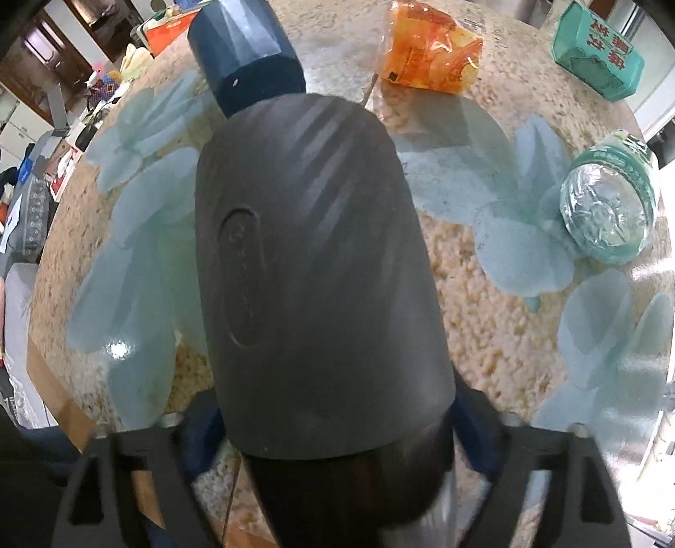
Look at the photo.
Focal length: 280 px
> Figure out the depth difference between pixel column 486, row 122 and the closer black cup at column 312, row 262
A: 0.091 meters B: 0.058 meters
A
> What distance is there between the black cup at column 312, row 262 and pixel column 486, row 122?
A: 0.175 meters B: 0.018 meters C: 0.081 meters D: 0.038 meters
A
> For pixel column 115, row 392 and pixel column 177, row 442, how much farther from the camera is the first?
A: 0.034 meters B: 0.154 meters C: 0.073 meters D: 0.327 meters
C
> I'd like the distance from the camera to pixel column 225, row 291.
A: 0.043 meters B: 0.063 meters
B
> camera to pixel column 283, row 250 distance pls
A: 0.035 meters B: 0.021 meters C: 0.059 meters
C
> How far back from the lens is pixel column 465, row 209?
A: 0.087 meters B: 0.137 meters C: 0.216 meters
B
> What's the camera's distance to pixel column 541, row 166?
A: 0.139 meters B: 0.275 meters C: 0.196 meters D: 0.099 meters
A
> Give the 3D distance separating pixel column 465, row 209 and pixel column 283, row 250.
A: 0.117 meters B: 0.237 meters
A
